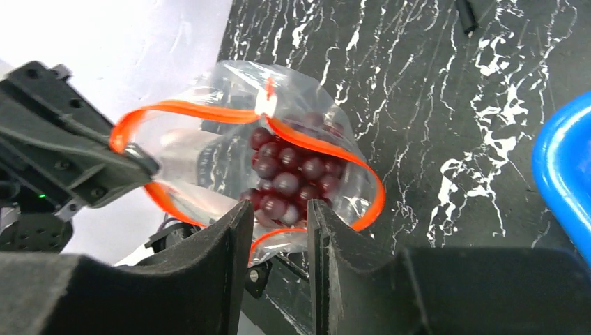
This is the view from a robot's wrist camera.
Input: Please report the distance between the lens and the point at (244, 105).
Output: Its depth is about 0.199 m.
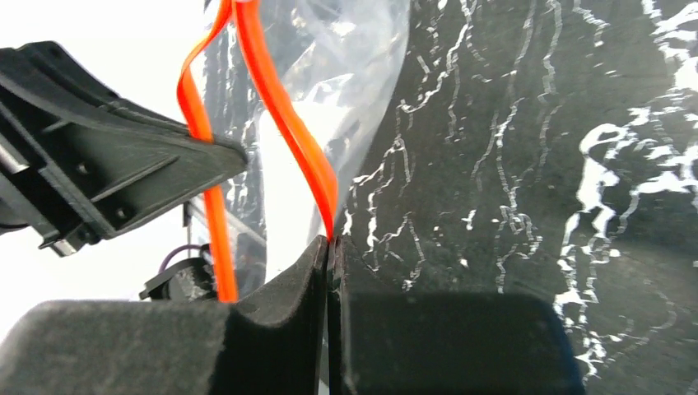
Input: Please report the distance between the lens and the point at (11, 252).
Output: Its depth is about 0.533 m.
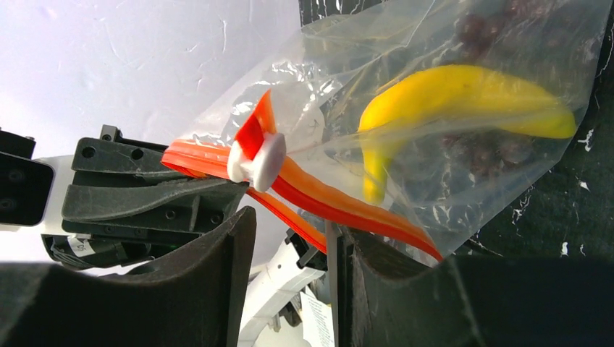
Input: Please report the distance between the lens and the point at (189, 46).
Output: Its depth is about 0.585 m.
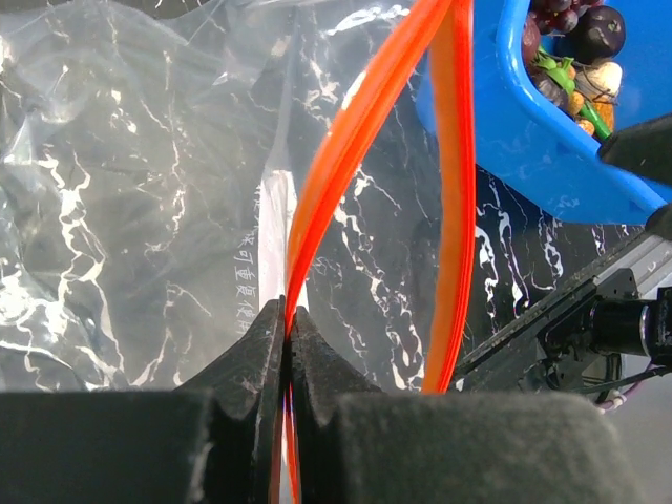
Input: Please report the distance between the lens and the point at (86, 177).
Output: Its depth is about 0.270 m.
